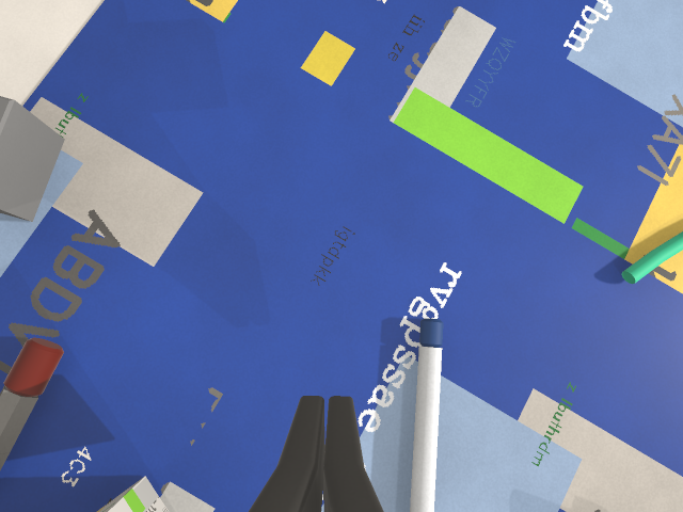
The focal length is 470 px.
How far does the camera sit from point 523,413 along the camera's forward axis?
0.502 ft

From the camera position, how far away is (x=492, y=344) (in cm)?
15.6

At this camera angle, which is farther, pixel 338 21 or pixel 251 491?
pixel 338 21

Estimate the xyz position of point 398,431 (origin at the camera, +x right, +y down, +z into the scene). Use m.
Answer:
(0.018, 0.055, 0.149)

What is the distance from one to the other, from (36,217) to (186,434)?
8.3cm

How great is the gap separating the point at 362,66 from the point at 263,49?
35 mm

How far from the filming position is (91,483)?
0.140 metres

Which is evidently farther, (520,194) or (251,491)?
(520,194)

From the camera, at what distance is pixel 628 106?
0.566 feet

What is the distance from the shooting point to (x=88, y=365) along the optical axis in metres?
0.145

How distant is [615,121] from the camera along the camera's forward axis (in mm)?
171

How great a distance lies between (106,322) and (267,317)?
50 mm

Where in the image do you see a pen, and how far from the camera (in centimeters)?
(427, 416), 14.4 centimeters

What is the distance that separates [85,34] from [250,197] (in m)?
0.079

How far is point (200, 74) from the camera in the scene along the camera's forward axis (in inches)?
6.33

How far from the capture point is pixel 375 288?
6.11 inches

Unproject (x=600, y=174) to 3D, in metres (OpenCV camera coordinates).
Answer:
(0.092, -0.029, 0.168)
